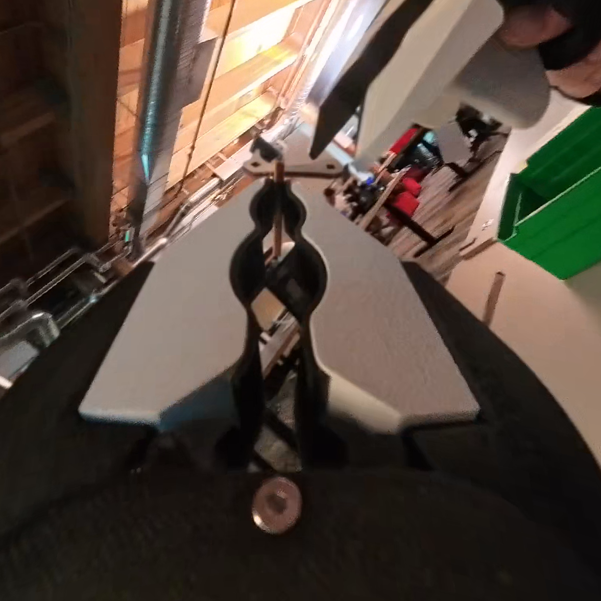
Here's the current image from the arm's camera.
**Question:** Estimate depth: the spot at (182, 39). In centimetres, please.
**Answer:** ~267.7 centimetres

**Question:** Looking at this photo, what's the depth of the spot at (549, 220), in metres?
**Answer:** ~0.508 metres

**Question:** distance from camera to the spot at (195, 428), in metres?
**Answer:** ~0.070 metres

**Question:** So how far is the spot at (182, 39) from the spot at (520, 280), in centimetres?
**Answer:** ~301.6 centimetres

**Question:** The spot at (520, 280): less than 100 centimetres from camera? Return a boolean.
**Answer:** true

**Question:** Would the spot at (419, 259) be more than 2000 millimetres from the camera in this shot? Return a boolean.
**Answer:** true

